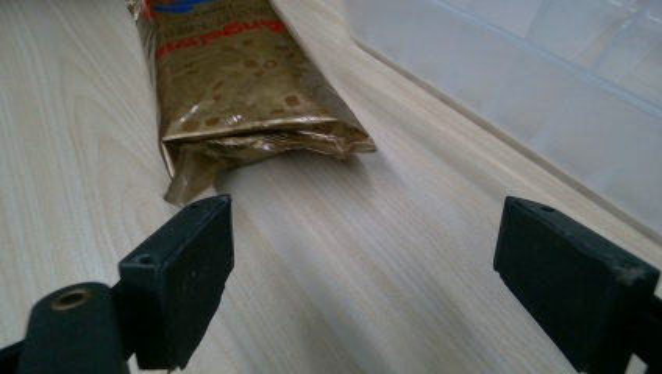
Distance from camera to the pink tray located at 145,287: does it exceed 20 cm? Not in this picture
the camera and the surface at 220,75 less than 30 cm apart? Yep
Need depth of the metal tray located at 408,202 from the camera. Not visible
